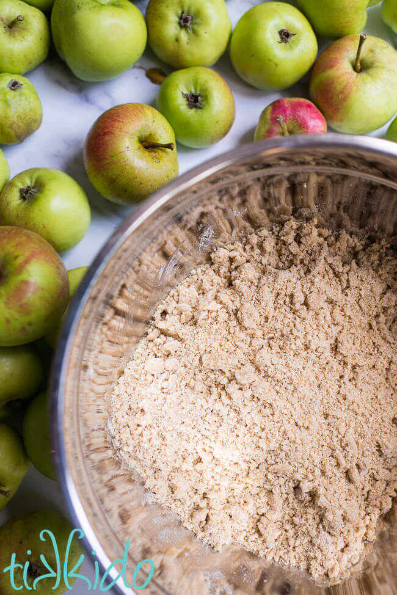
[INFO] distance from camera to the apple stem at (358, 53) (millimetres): 409
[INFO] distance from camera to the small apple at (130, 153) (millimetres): 396
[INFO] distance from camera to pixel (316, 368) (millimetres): 388
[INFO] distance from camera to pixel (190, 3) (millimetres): 418
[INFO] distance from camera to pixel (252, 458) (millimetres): 386
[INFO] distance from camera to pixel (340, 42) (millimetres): 428
